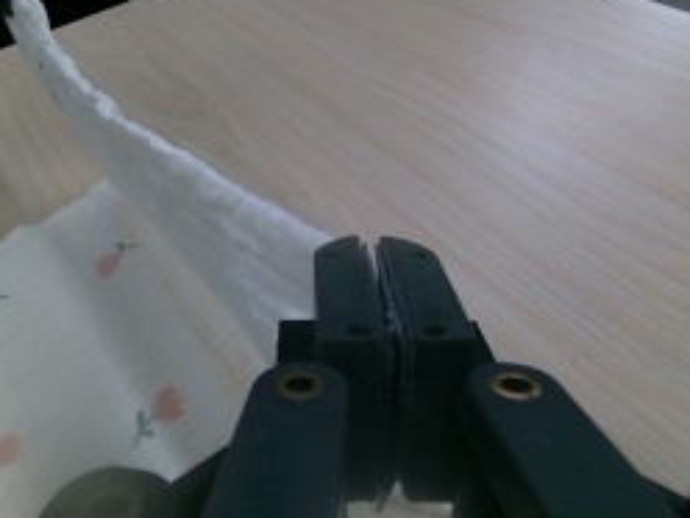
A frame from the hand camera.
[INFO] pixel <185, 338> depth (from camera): 28.9 cm
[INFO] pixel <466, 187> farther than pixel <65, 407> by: 8.2 cm
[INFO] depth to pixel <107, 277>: 32.3 cm
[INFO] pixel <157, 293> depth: 31.1 cm
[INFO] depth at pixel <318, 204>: 34.9 cm
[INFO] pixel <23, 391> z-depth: 27.5 cm
